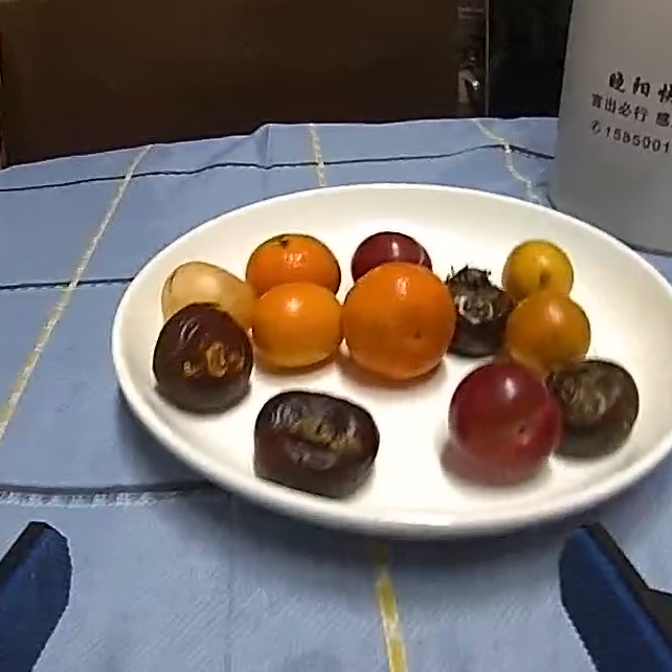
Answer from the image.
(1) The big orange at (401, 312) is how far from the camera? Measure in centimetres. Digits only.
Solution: 25.1
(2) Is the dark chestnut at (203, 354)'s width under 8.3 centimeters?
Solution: Yes.
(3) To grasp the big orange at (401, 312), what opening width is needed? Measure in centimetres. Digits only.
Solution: 4.5
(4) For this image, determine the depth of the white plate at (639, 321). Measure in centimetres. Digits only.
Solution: 28.1
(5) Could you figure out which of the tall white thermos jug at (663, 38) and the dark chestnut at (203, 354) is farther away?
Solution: tall white thermos jug
